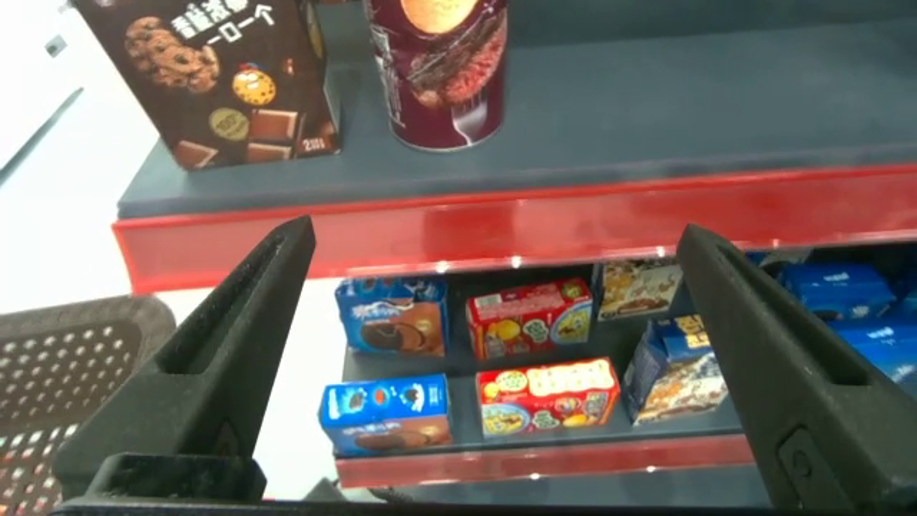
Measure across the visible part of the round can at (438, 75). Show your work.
Real size ≈ 6.2 cm
Opposite edges: (380, 75), (503, 75)
Apparent size = 503 - 380 = 123 px
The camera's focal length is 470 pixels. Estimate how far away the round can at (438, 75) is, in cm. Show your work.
Distance from the camera = focal length · real size / apparent size = 470 · 6.2 / 123 = 23.7 cm
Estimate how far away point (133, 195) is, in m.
0.246
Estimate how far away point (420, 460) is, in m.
0.560
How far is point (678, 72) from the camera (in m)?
0.294
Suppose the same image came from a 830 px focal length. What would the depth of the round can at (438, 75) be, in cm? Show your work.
Distance from the camera = focal length · real size / apparent size = 830 · 6.2 / 123 = 41.8 cm
